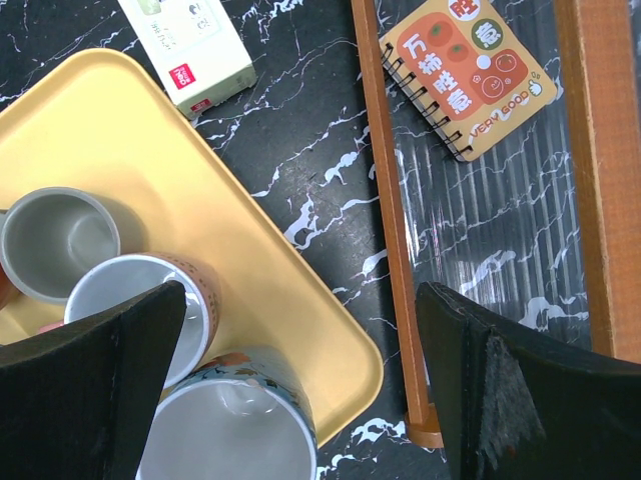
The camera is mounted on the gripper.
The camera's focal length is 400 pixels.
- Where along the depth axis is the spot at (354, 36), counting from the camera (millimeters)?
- Approx. 276 millimetres.
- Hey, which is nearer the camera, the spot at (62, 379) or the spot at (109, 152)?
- The spot at (62, 379).
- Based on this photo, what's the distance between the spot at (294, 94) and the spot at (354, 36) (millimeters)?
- Approx. 59 millimetres.
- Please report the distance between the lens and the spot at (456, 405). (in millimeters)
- Approx. 109 millimetres.
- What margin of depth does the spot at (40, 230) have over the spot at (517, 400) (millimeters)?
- Approx. 156 millimetres.
